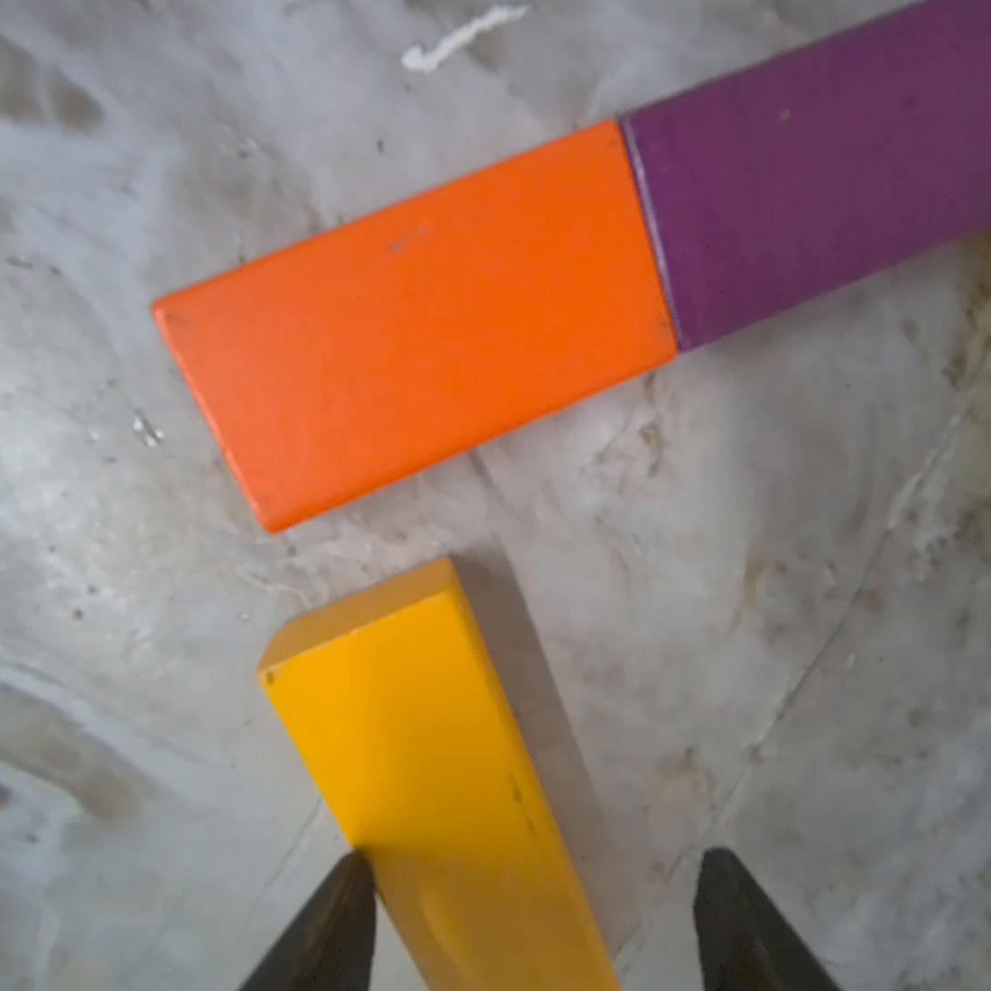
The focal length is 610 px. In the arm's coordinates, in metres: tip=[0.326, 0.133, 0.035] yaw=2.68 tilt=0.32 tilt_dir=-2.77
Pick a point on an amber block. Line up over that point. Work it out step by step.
Amber block: pixel (438, 796)
Where the gripper would land: (536, 858)
Offset right in the picture ≈ -0.016 m
Offset up in the picture ≈ 0.013 m
Picture right, in the arm's axes = (cos(yaw), sin(yaw)) = (cos(2.68), sin(2.68)) = (-0.895, 0.445)
Picture up, in the arm's axes = (-sin(yaw), cos(yaw)) = (-0.445, -0.895)
Move = offset right * picture right + offset up * picture up = -0.016 * (-0.895, 0.445) + 0.013 * (-0.445, -0.895) = (0.009, -0.019) m
Target = tip + move = (0.326, 0.133) + (0.009, -0.019) = (0.335, 0.114) m
Distance to move = sqrt(0.009^2 + (-0.019)^2) = 0.021 m
Already lined up (within 0.02 m)? 0.021 >= 0.02, so no
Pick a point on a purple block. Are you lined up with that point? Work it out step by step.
Purple block: pixel (829, 186)
Where the gripper would land: (536, 858)
Offset right in the picture ≈ 0.040 m
Offset up in the picture ≈ 0.096 m
Picture right, in the arm's axes = (cos(yaw), sin(yaw)) = (cos(2.68), sin(2.68)) = (-0.895, 0.445)
Picture up, in the arm's axes = (-sin(yaw), cos(yaw)) = (-0.445, -0.895)
Move = offset right * picture right + offset up * picture up = 0.040 * (-0.895, 0.445) + 0.096 * (-0.445, -0.895) = (-0.079, -0.068) m
Target = tip + move = (0.326, 0.133) + (-0.079, -0.068) = (0.247, 0.065) m
Distance to move = sqrt((-0.079)^2 + (-0.068)^2) = 0.104 m
Lined up (within 0.02 m)? 0.104 >= 0.02, so no
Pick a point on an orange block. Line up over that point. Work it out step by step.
Orange block: pixel (419, 319)
Where the gripper would land: (536, 858)
Offset right in the picture ≈ -0.015 m
Offset up in the picture ≈ 0.078 m
Picture right, in the arm's axes = (cos(yaw), sin(yaw)) = (cos(2.68), sin(2.68)) = (-0.895, 0.445)
Picture up, in the arm's axes = (-sin(yaw), cos(yaw)) = (-0.445, -0.895)
Move = offset right * picture right + offset up * picture up = -0.015 * (-0.895, 0.445) + 0.078 * (-0.445, -0.895) = (-0.021, -0.076) m
Target = tip + move = (0.326, 0.133) + (-0.021, -0.076) = (0.305, 0.057) m
Distance to move = sqrt((-0.021)^2 + (-0.076)^2) = 0.079 m
Already lined up (within 0.02 m)? 0.079 >= 0.02, so no
